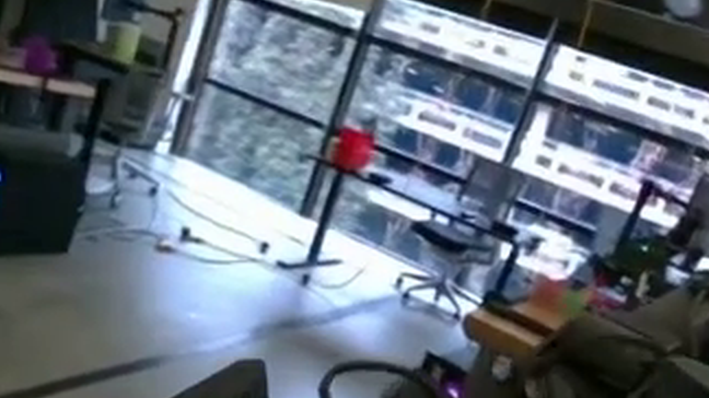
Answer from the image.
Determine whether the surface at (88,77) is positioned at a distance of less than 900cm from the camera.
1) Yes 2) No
1) Yes
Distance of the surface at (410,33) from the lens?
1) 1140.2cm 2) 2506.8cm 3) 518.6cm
3) 518.6cm
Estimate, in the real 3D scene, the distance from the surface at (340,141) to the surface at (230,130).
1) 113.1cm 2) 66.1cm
1) 113.1cm
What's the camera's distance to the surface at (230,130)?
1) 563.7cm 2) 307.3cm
1) 563.7cm
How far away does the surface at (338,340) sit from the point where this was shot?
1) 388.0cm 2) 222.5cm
1) 388.0cm
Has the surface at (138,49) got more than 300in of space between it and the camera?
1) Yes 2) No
2) No
